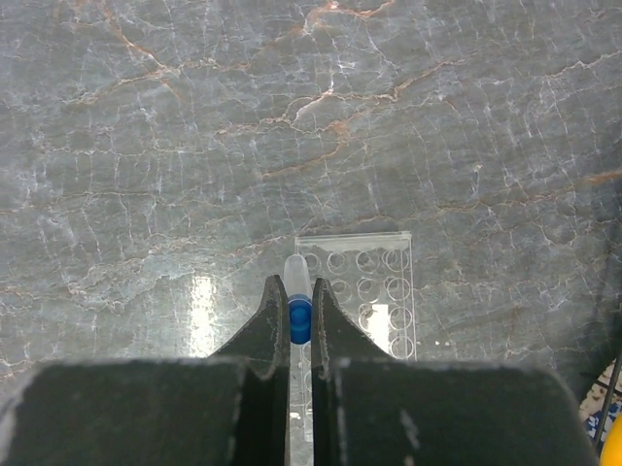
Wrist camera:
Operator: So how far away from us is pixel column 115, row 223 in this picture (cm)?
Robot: I'd say 28.3 cm.
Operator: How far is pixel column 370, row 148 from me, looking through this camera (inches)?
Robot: About 11.0 in.
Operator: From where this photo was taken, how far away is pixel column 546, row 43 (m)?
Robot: Close to 0.279 m.
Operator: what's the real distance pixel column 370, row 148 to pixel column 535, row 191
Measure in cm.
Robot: roughly 12.5 cm
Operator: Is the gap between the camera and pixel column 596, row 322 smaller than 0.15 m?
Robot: no
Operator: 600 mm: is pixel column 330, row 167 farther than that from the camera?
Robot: no
